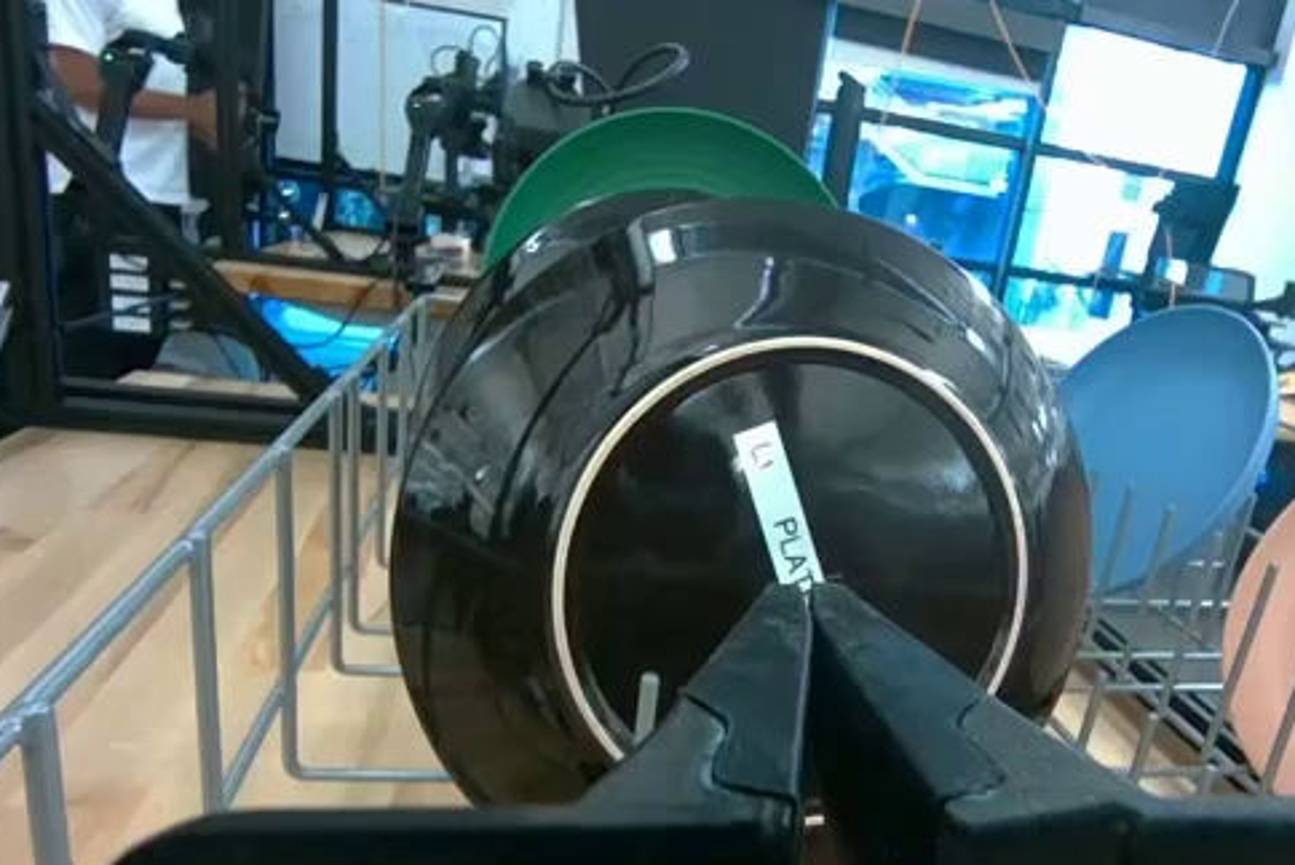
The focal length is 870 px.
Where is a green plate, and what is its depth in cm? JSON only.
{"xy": [664, 148], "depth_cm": 55.2}
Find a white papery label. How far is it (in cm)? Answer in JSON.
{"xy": [766, 469], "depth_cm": 20.9}
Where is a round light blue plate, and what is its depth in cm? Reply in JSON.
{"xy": [1170, 397], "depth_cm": 52.0}
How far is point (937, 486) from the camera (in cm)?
20.9
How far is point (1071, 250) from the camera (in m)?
4.89
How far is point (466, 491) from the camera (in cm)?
21.3
